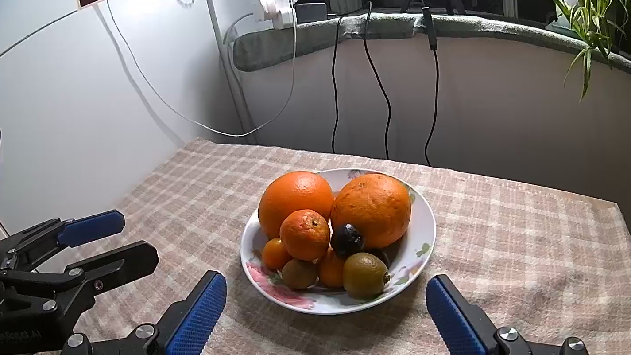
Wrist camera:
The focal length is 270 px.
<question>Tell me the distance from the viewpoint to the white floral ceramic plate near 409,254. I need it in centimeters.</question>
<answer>21.6</answer>
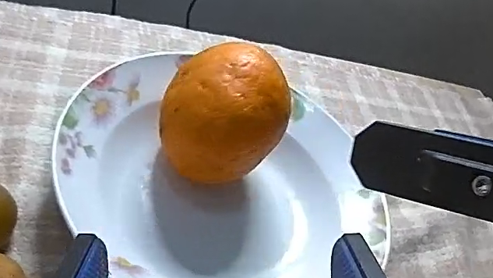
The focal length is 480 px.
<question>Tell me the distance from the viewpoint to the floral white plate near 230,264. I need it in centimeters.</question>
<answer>22.9</answer>
